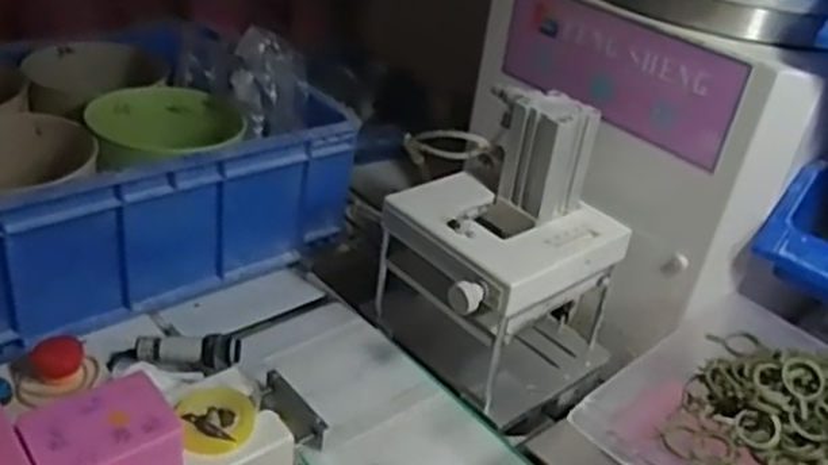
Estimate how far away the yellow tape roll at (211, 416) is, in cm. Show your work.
Edges: (175, 410), (257, 410)
Actual size ≈ 4.8 cm
Size in the image = 257 - 175 = 82 px
Focal length ≈ 770 px
Depth = focal length · actual size / size in the image = 770 · 4.8 / 82 = 45.1 cm
